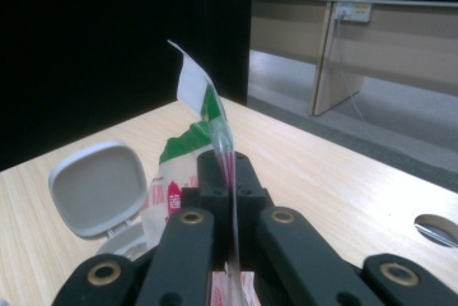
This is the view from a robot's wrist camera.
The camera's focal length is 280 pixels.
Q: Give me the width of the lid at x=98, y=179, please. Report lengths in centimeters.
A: ~7.4 centimeters
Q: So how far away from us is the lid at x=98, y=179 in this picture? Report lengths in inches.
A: ~8.7 inches
